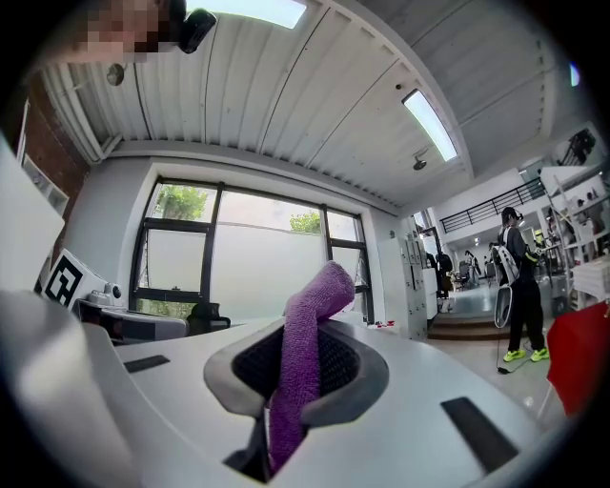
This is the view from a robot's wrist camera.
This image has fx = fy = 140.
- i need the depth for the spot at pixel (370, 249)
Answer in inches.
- Approximately 103.6 in
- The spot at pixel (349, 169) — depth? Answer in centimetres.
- Approximately 206.7 cm
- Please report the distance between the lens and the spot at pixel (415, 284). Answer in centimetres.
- Approximately 205.7 cm
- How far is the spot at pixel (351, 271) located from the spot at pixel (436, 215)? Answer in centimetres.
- Approximately 393.6 cm
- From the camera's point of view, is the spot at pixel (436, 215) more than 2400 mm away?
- Yep
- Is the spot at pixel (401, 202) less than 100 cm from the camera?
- Nope
